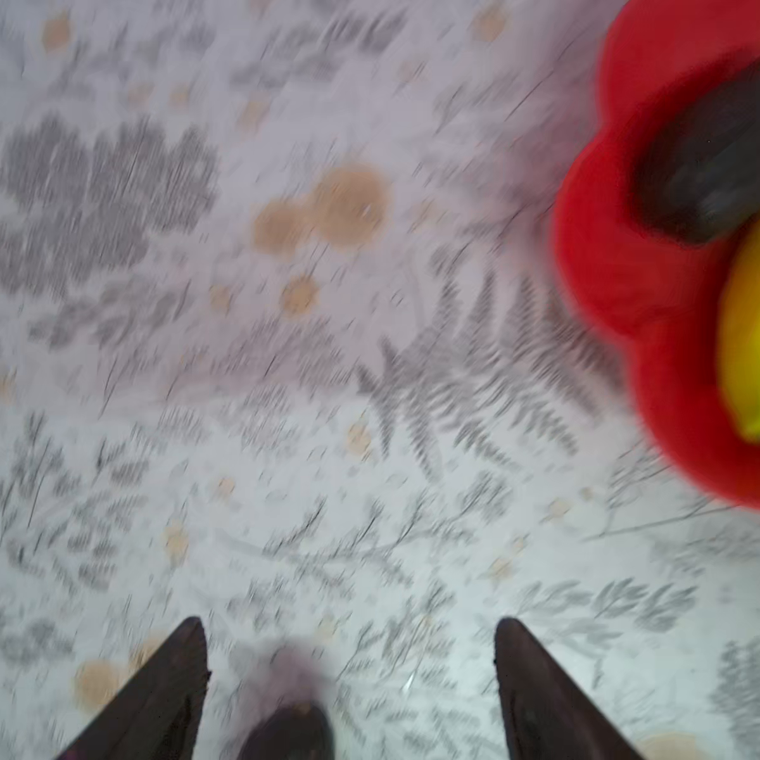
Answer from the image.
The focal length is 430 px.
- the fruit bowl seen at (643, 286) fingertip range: 19.3 centimeters
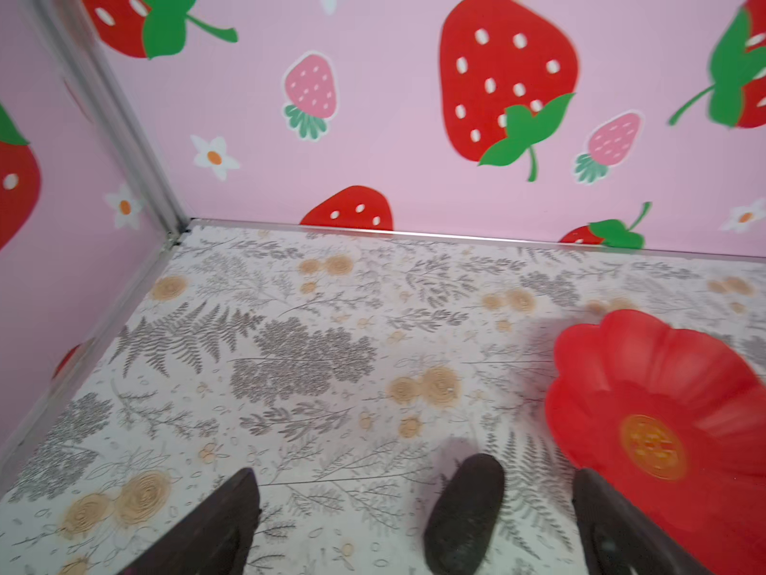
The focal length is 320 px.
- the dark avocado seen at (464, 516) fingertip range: 17.8 centimeters
